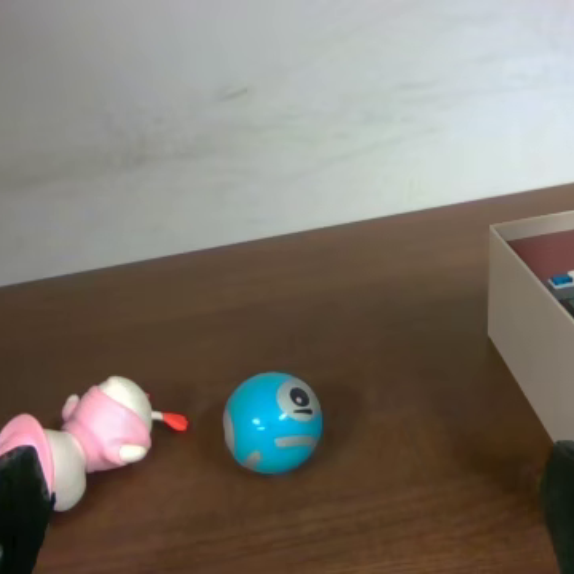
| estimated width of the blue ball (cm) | 5.7 |
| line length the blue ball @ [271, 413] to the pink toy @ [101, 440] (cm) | 11.5 |
